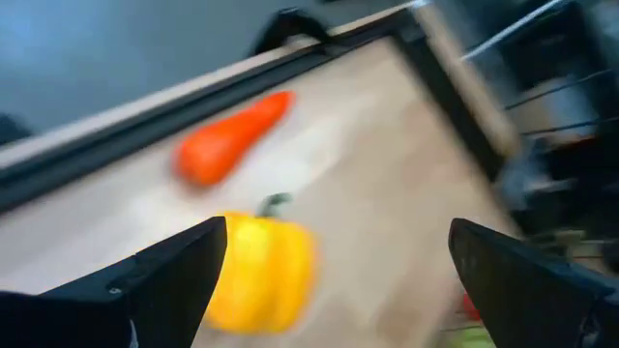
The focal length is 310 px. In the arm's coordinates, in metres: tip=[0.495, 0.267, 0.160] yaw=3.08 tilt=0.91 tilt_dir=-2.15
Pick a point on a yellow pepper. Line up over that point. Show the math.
Yellow pepper: at (267, 275)
Going straight down, the gripper lands at: (244, 263)
Error right in the picture ~ 0.014 m
Error up in the picture ~ -0.005 m
Picture right, in the arm's axes = (cos(yaw), sin(yaw)) = (cos(3.08), sin(3.08)) = (-0.998, 0.062)
Picture up, in the arm's axes = (-sin(yaw), cos(yaw)) = (-0.062, -0.998)
Move = error right * picture right + error up * picture up = 0.014 * (-0.998, 0.062) + (-0.005) * (-0.062, -0.998) = (-0.014, 0.006) m
Target = tip + move = (0.495, 0.267) + (-0.014, 0.006) = (0.481, 0.273) m
Length of the move = sqrt((-0.014)**2 + 0.006**2) = 0.015 m
Lined up already (within 0.02 m)? 0.015 < 0.02, so yes
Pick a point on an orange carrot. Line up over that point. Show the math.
Orange carrot: at (214, 149)
Going straight down, the gripper lands at: (244, 263)
Error right in the picture ~ -0.020 m
Error up in the picture ~ 0.082 m
Picture right, in the arm's axes = (cos(yaw), sin(yaw)) = (cos(3.08), sin(3.08)) = (-0.998, 0.062)
Picture up, in the arm's axes = (-sin(yaw), cos(yaw)) = (-0.062, -0.998)
Move = error right * picture right + error up * picture up = -0.020 * (-0.998, 0.062) + 0.082 * (-0.062, -0.998) = (0.015, -0.083) m
Target = tip + move = (0.495, 0.267) + (0.015, -0.083) = (0.510, 0.184) m
Length of the move = sqrt(0.015**2 + (-0.083)**2) = 0.084 m
Lined up already (within 0.02 m)? 0.084 >= 0.02, so no
